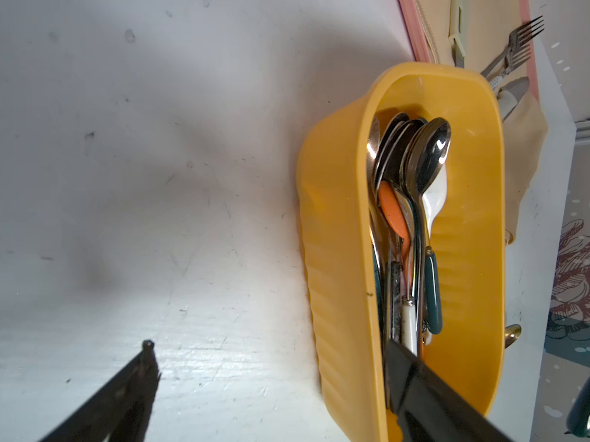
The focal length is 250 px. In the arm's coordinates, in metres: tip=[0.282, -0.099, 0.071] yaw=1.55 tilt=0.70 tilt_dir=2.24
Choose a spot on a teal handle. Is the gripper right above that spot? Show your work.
Teal handle: at (434, 319)
Where the gripper would land: (216, 303)
Offset right in the picture ≈ 0.204 m
Offset up in the picture ≈ -0.049 m
Picture right, in the arm's axes = (cos(yaw), sin(yaw)) = (cos(1.55), sin(1.55)) = (0.021, 1.000)
Picture up, in the arm's axes = (-sin(yaw), cos(yaw)) = (-1.000, 0.021)
Move = offset right × picture right + offset up × picture up = 0.204 × (0.021, 1.000) + (-0.049) × (-1.000, 0.021) = (0.053, 0.203) m
New position = tip + move = (0.282, -0.099) + (0.053, 0.203) = (0.335, 0.104) m
Length of the move = √(0.053² + 0.203²) = 0.210 m
Lined up (within 0.02 m)? 0.210 ≥ 0.02, so no
